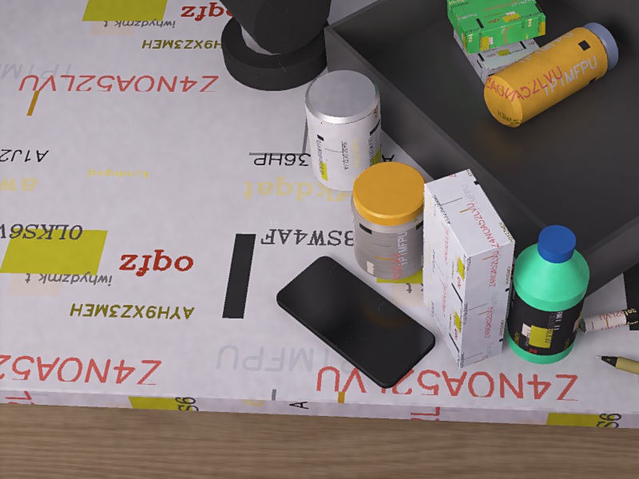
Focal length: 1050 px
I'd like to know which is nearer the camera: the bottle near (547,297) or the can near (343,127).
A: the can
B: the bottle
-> B
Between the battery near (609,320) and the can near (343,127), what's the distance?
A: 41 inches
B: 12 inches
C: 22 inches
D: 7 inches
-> B
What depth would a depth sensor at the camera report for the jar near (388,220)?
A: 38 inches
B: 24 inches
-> A
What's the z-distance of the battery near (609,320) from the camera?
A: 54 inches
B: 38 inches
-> B
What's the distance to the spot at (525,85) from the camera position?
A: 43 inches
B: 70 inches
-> A
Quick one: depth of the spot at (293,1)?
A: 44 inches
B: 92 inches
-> A
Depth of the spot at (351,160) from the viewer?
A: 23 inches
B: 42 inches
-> B
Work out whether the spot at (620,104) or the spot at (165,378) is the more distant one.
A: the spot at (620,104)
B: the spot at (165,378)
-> A
